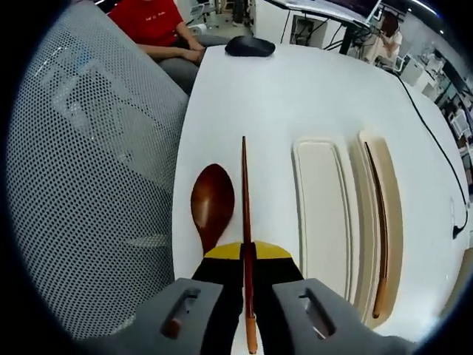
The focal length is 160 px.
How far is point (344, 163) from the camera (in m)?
0.153
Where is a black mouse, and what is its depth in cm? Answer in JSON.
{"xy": [242, 46], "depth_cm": 23.1}
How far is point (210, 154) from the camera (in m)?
0.165
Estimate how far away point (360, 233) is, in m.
0.122
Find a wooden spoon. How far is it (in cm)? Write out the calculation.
Location: (212, 197)
Endpoints: (191, 209), (233, 209)
Size in the image = 233 - 191 = 42 px
Real size ≈ 3.7 cm
Distance from the camera = focal length * real size / size in the image = 160 * 3.7 / 42 = 14.1 cm
